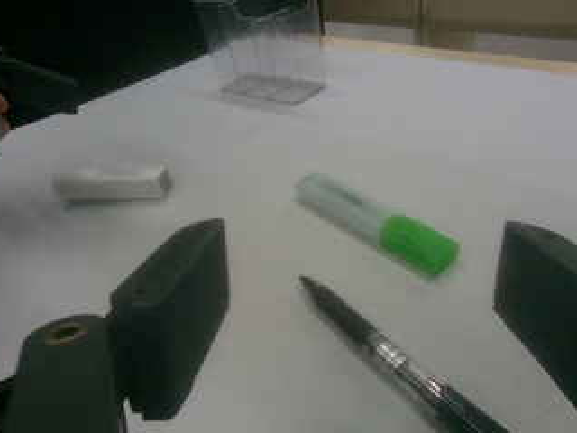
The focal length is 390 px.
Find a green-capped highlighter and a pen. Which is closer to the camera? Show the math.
Green-capped highlighter: at (401, 235), depth ≈ 22.4 cm
Pen: at (460, 415), depth ≈ 14.8 cm
Depths: 14.8 < 22.4
Closer: pen
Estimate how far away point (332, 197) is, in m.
0.260
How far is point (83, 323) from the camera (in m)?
0.064
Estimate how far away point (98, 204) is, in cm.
31.2
